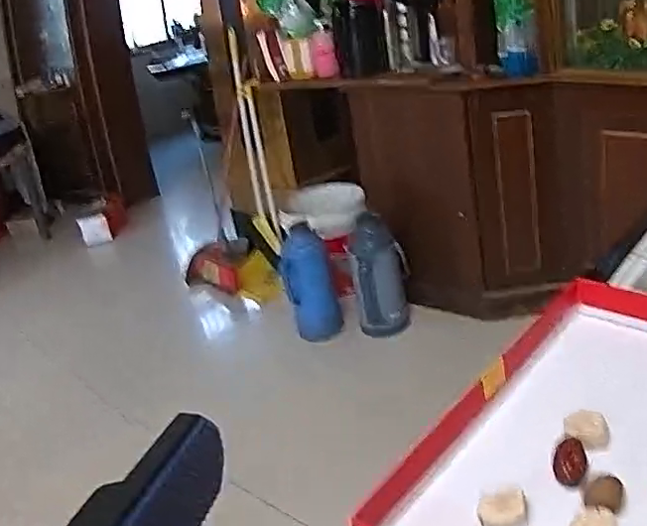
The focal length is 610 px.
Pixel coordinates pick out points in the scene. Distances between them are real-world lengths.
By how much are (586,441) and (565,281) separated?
1.570m

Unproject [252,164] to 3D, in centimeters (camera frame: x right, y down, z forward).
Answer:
(-27.1, -36.1, 224.9)

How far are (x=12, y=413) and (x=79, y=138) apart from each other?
7.437ft

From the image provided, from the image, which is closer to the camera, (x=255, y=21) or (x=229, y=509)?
(x=229, y=509)

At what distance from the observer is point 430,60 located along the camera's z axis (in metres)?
1.836

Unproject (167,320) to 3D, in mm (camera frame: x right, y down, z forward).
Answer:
(-593, 210, 2240)

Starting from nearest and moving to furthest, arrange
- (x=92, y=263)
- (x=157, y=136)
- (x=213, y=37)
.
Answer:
(x=213, y=37), (x=92, y=263), (x=157, y=136)

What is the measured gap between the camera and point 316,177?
7.593 ft

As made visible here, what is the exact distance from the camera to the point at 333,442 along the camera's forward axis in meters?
1.484

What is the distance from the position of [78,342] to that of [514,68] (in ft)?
5.950

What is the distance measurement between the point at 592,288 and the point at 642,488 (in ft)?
0.588

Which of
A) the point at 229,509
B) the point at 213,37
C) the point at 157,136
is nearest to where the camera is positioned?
the point at 229,509

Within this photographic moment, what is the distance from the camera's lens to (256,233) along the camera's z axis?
2.419 metres

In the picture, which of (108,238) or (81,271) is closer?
(81,271)

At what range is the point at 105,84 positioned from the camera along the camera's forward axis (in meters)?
3.405

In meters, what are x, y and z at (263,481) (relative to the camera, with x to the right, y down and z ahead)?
(-0.163, 0.519, 1.406)

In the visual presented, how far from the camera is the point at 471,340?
1.740m

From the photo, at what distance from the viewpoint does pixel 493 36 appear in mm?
1610

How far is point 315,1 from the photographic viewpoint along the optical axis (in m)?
2.129

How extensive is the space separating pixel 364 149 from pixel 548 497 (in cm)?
164.4

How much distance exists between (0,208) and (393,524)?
4056 mm

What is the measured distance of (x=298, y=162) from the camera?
7.372 ft

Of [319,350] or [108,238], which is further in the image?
[108,238]
